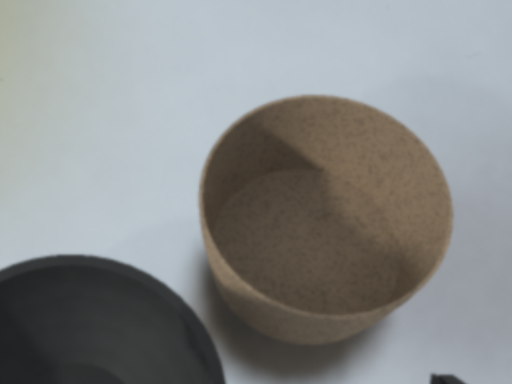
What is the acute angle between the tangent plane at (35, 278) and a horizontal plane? ~80 deg
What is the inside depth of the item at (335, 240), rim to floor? ~0.036 m
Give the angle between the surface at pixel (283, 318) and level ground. ~85 deg
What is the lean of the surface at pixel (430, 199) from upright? ~6 deg
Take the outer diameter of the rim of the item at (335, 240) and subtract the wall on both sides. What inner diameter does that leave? ~0.074 m
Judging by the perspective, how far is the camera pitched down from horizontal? ~60 deg
